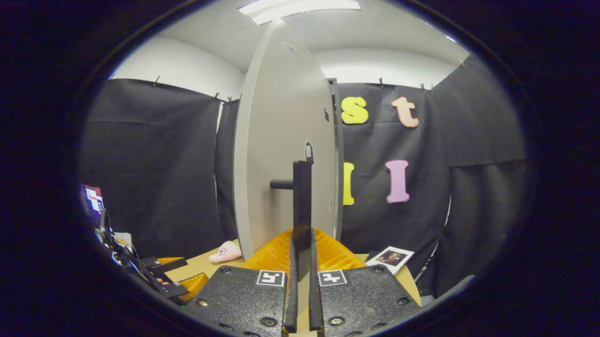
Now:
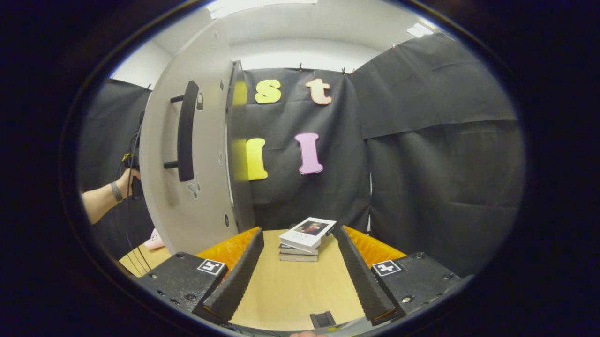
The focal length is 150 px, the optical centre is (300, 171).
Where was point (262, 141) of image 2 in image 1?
[351, 166]
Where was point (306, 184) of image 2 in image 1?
[390, 212]
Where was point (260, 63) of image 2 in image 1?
[336, 74]
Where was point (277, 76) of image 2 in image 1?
[360, 93]
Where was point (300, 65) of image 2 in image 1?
[380, 80]
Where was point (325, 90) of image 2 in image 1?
[411, 110]
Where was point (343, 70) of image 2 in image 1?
[422, 86]
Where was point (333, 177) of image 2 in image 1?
[416, 206]
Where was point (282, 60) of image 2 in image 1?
[358, 72]
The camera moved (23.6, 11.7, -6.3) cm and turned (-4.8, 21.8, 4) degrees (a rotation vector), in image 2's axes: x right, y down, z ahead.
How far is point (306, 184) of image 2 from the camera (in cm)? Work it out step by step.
Match in image 1: (390, 212)
Lens distortion: too large to triangulate
Depth by eye ≈ 111.0 cm
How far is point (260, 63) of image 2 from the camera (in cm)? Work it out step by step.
Match in image 1: (336, 74)
Lens distortion: too large to triangulate
Depth by eye ≈ 105.2 cm
